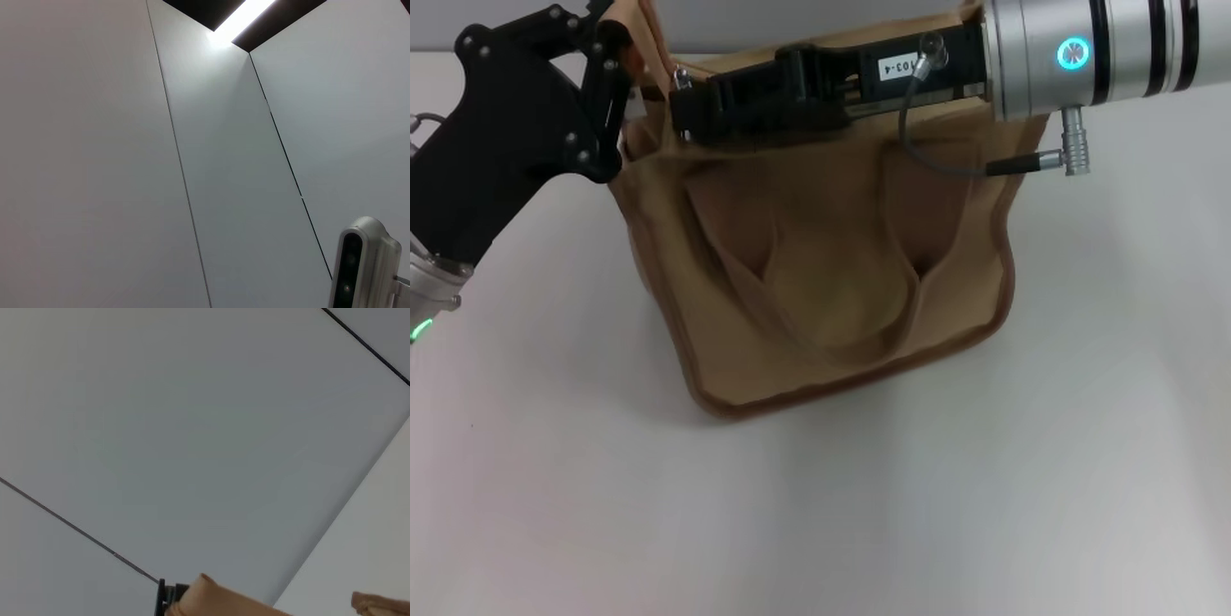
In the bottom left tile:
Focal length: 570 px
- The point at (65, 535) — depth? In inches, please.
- 26.2 in
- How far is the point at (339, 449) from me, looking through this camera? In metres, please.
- 0.741 m
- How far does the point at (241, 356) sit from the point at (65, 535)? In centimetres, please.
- 30.1 cm
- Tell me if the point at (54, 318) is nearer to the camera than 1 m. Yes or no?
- yes
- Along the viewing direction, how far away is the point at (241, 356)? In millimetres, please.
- 694 mm
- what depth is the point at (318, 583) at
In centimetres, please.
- 68.4 cm
